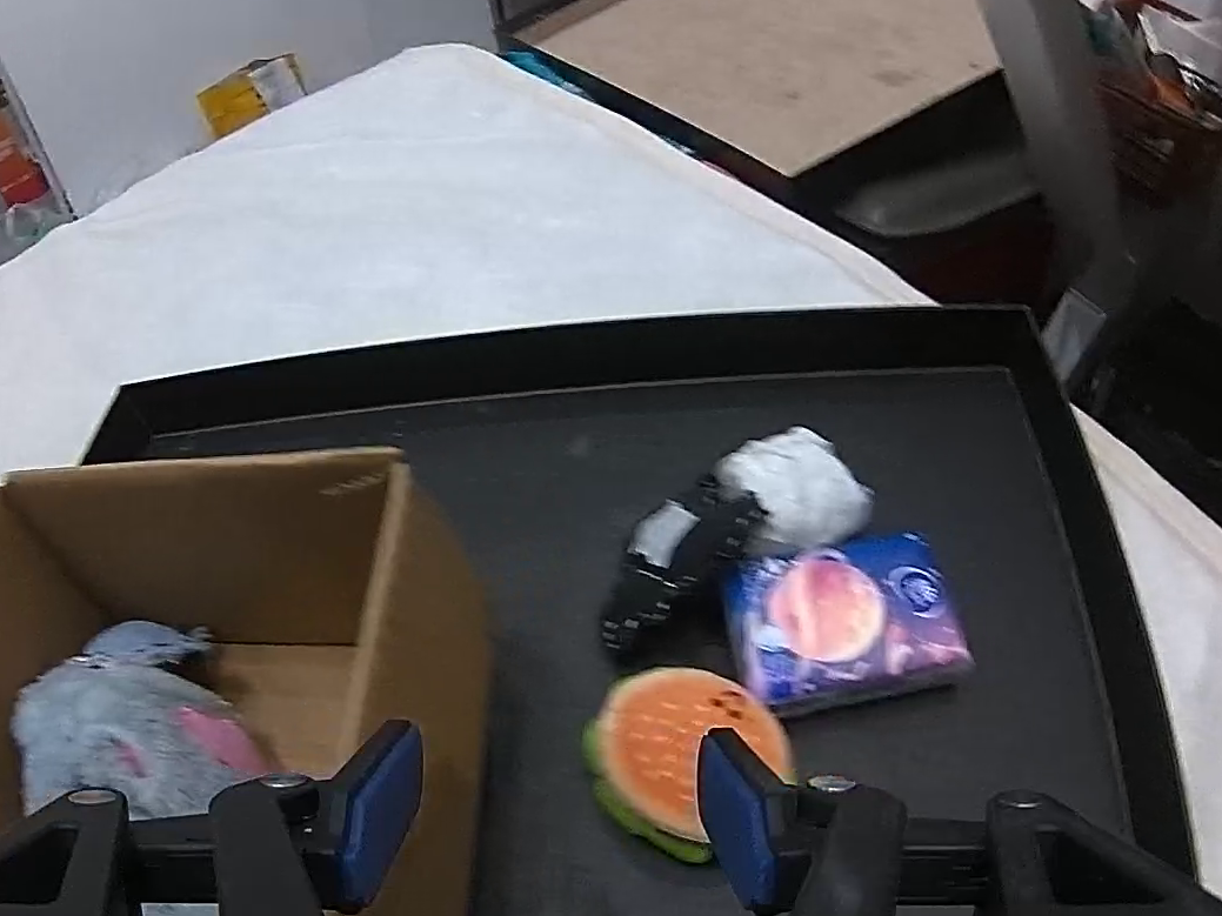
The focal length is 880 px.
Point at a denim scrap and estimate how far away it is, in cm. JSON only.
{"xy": [147, 640], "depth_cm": 25.5}
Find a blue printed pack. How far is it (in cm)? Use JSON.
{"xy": [845, 621], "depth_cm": 25.1}
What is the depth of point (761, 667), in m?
0.247
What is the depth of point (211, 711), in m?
0.233
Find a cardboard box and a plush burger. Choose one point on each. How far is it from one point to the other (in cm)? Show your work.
Cardboard box: at (415, 580), depth ≈ 21.0 cm
Plush burger: at (670, 744), depth ≈ 23.0 cm
Offset across the image ≈ 7.9 cm
Depth offset = 23.0 - 21.0 = 2.0 cm
Distance = sqrt(offset across the image^2 + depth offset^2) = sqrt(7.9^2 + 2.0^2) = 8.1 cm
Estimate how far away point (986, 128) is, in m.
0.461
